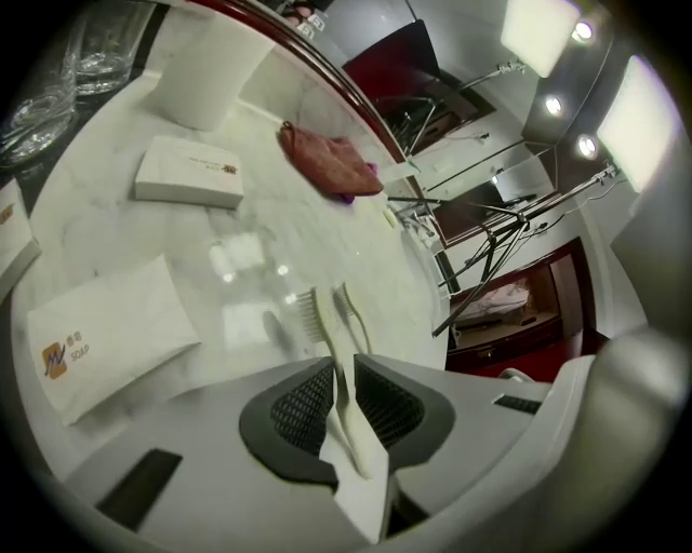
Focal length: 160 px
Q1. camera to the point at (x=273, y=353) longer than camera to the point at (x=464, y=322)?
A1. No.

Q2. How far apart are the point at (x=324, y=290) and the pale toothbrush at (x=324, y=328) in real space, point to point? In centimeters, please. A rough figure will do. Answer in a sentence.
A2. A straight line from the point at (x=324, y=290) to the pale toothbrush at (x=324, y=328) would be 5 cm long.

Q3. Could you tell me how far apart the point at (x=442, y=180) and the point at (x=401, y=365) really are? In centimeters, please. A rough figure will do. Answer in a sentence.
A3. The straight-line distance between the point at (x=442, y=180) and the point at (x=401, y=365) is 148 cm.

Q4. the point at (x=318, y=201) further from lens than the pale toothbrush at (x=324, y=328)
A4. Yes.

Q5. What is the Euclidean distance between the point at (x=273, y=353) and the point at (x=318, y=201)? In centimeters, please. A rough figure will do. Answer in a sentence.
A5. The straight-line distance between the point at (x=273, y=353) and the point at (x=318, y=201) is 18 cm.

